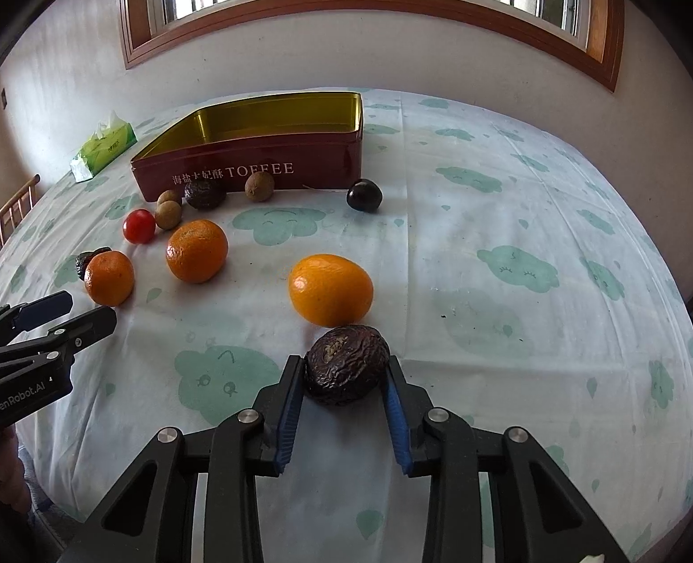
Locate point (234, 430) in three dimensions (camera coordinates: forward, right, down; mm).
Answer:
(66, -33, 43)

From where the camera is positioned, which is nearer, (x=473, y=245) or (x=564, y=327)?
(x=564, y=327)

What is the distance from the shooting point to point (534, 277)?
166 millimetres

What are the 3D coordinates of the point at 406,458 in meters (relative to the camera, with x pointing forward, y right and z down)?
(0.064, 0.017, 0.049)

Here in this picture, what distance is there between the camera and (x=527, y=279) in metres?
0.165

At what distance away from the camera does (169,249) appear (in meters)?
0.143

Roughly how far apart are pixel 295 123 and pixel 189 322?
31.1 cm

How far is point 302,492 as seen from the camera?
0.090 metres

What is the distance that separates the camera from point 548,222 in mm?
213

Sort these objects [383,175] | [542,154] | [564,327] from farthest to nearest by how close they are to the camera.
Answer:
[542,154] → [383,175] → [564,327]

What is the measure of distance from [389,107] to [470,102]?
0.319 m

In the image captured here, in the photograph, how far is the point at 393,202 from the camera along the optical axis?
0.698 ft

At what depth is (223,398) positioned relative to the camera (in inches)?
4.52

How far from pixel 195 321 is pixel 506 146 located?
1.484 feet

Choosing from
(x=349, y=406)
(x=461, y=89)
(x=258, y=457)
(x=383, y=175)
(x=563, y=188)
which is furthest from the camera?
(x=461, y=89)

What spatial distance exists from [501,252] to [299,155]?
0.172 m

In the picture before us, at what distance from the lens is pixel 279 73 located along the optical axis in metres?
0.571

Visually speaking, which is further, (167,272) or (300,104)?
(300,104)

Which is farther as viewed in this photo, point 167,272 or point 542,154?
point 542,154

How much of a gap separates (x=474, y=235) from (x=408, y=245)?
0.187 feet

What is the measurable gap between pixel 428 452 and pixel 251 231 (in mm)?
177

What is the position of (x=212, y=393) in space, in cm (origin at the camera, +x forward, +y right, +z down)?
(11.6, -6.6, 5.5)

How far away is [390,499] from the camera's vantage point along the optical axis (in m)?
0.088
